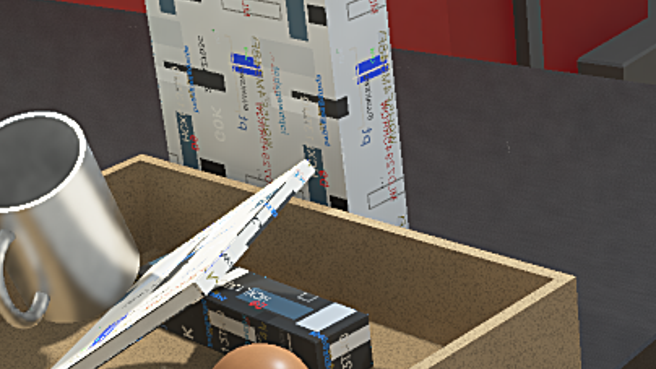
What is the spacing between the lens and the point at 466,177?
1375 mm

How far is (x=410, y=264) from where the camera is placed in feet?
3.631

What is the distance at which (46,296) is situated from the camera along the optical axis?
1.081 metres

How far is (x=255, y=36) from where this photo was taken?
1166 mm

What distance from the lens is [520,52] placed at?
7.772 feet
